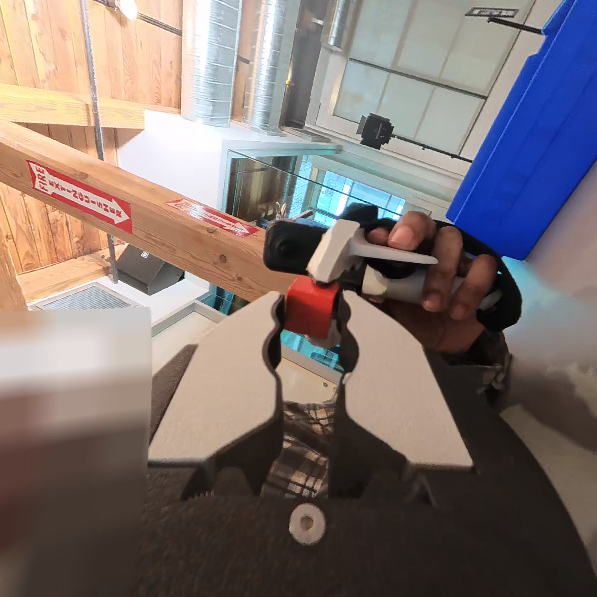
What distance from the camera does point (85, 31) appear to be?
6.183 feet

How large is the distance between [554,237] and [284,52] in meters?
3.632

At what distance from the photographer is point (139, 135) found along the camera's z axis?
8.629ft

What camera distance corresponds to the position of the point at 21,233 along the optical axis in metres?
2.304

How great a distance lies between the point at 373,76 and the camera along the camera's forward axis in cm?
445.0

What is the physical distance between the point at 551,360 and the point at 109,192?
1186 millimetres

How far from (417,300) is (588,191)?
10.78 inches

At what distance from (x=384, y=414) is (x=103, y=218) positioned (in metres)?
1.258

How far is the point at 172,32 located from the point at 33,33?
3.913ft

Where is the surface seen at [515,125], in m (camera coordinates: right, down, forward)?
(0.240, -0.187, 0.332)

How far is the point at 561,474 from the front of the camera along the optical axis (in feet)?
0.570

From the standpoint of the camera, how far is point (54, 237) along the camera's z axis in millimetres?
2532

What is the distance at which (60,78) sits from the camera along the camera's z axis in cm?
218.1

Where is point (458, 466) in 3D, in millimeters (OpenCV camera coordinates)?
(33, 35, 58)

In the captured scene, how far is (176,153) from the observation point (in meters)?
2.541

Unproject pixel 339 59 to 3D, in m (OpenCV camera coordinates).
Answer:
(0.611, -3.372, 4.501)

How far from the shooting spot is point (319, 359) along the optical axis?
4.107 metres
